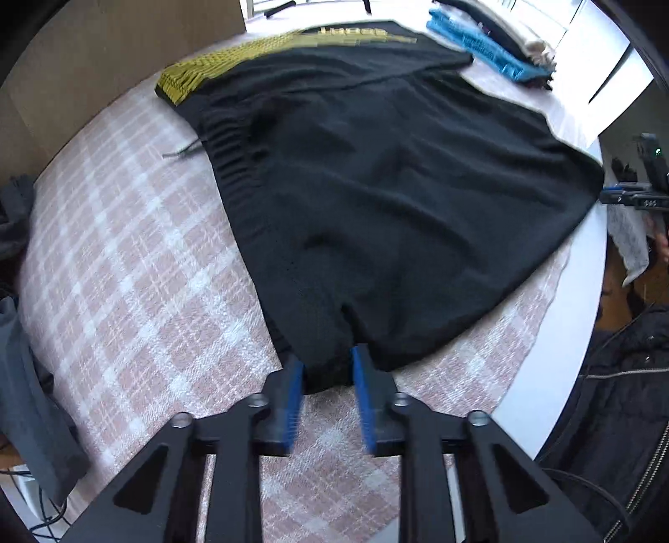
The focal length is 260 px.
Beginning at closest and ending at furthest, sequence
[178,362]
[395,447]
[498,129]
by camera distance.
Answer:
[395,447] → [178,362] → [498,129]

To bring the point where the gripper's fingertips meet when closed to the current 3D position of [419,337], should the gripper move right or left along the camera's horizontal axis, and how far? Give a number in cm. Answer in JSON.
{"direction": "right", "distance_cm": 5.0}

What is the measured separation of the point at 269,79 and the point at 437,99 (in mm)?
173

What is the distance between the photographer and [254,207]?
14.9 cm

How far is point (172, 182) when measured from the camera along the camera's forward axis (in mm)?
164

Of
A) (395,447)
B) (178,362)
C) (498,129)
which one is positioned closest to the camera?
(395,447)

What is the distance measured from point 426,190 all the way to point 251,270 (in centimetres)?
12.7

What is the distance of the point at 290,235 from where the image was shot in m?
0.145

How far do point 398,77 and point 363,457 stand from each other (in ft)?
1.110

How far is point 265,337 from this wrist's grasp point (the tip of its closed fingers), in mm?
39

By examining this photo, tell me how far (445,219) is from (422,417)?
13.0 centimetres

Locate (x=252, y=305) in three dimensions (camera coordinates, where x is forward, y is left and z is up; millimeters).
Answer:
(146, 46, -15)

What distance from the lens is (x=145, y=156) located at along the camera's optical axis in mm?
170

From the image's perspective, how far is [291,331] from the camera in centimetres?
12.0

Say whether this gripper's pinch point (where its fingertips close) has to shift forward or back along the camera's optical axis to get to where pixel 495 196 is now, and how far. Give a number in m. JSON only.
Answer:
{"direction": "forward", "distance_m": 0.040}

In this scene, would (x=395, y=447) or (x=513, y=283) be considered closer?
(x=395, y=447)

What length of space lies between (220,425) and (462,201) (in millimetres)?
193

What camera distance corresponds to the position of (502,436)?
0.054 m

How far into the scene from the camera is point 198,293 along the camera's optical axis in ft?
0.475

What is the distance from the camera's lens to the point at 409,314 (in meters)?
0.138

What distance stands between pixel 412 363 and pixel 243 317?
0.335ft

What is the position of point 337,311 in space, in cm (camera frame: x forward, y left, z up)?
(13.0, -0.3, -1.6)

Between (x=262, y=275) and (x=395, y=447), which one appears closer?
(x=395, y=447)

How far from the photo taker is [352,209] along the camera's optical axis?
0.152 m

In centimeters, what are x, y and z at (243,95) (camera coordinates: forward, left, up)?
(18.1, 8.1, 17.1)

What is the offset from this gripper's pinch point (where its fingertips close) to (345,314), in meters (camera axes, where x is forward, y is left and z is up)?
(0.001, -0.008, 0.017)
